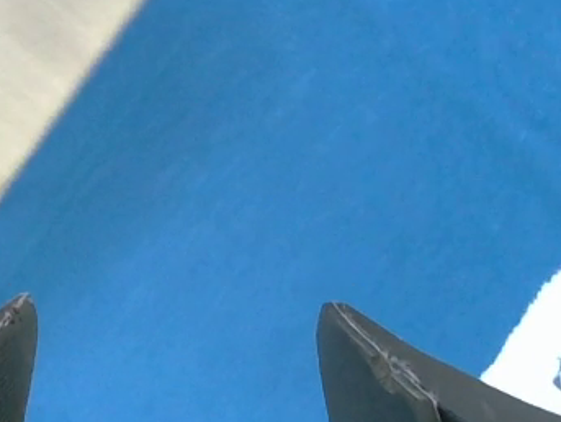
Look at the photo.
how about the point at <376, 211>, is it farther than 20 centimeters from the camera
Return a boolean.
True
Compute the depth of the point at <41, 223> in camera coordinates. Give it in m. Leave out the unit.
0.30
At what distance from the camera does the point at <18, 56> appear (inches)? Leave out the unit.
11
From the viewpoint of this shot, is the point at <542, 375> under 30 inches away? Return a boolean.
True
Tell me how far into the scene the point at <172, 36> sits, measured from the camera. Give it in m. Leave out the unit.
0.30
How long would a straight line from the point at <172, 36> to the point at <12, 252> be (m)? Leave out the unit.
0.13
